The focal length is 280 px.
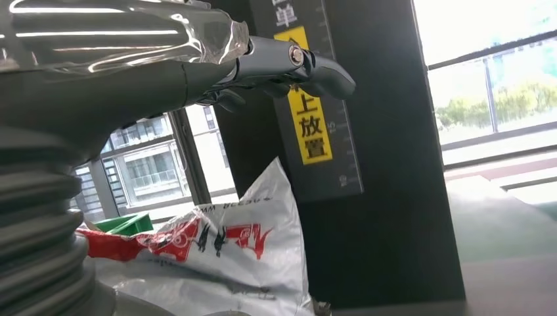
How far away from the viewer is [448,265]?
0.683 ft

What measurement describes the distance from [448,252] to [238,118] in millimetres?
187

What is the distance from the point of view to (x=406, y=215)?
20.7 cm

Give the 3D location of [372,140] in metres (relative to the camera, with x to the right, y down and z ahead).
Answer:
(0.066, -0.014, 0.202)

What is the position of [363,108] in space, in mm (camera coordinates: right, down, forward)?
(59, -36, 199)

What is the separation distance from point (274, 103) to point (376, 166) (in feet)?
0.290

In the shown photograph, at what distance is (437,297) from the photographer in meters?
0.215

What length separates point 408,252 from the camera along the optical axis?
8.37 inches

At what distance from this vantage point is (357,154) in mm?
207

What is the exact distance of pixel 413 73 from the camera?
18.7 centimetres

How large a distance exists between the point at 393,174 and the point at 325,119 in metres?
0.063

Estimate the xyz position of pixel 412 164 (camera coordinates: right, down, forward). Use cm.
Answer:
(9.3, 0.2, 19.9)

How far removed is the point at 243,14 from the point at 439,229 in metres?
0.212

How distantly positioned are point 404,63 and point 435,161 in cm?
7.0

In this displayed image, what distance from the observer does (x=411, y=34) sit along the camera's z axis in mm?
183

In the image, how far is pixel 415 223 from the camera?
207 millimetres

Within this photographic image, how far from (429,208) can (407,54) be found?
10.8cm

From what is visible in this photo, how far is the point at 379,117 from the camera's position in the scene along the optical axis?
198mm
